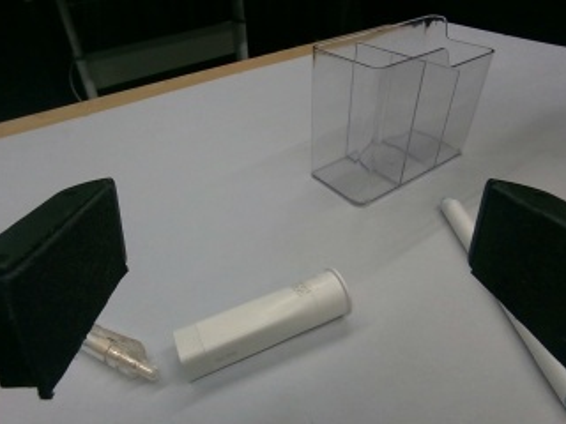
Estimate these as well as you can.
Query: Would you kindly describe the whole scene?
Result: A white tabletop with a light wooden edge holds a transparent compartmented container, a white tube-like object, a clear-tipped item and a long thin white object. Two dark gripper fingers come in from the left and right sides. The background beyond the table is dark.
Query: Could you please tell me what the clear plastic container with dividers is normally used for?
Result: It is normally used for holding and sorting small items such as pens and other stationery.
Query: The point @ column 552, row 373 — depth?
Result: Roughly 17.7 centimetres.
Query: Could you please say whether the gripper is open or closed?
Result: The gripper is open.
